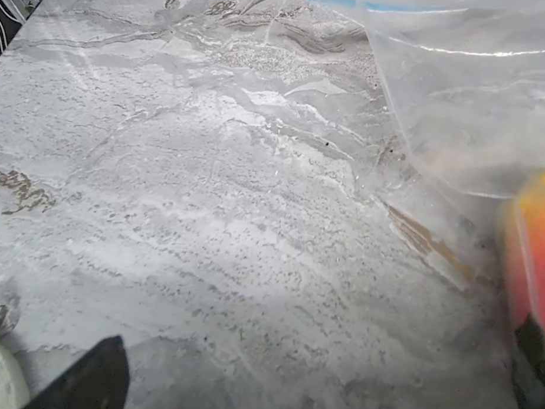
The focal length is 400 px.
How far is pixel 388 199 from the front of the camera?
0.19 m

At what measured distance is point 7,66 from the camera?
310 millimetres

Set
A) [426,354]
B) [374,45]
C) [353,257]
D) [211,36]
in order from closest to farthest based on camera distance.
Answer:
[426,354]
[353,257]
[374,45]
[211,36]

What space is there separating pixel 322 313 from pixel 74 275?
117 millimetres

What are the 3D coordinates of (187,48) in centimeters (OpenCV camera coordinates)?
(-6.1, -10.6, 28.3)

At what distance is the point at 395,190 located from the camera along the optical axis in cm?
19.0

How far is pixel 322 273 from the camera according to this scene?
0.18 meters

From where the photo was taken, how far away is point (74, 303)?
0.20 metres

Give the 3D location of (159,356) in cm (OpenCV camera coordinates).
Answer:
(-4.3, 5.4, 17.6)

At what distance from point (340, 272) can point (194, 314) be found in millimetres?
63

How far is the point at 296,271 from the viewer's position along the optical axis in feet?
0.59

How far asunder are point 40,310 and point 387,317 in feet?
0.49

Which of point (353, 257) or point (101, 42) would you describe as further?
point (101, 42)

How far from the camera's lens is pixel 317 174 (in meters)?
0.20

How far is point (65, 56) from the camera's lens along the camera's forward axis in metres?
0.30

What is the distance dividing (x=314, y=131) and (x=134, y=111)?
0.386 feet

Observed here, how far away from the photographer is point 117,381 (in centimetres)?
10.7

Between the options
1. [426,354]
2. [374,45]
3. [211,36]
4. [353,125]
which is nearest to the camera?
[426,354]

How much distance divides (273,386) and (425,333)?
0.06 m

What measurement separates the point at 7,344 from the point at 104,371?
11.9cm

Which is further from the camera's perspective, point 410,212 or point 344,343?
point 410,212

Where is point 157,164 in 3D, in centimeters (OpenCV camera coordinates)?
(-6.2, -2.3, 22.9)

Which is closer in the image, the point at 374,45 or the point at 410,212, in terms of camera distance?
the point at 410,212
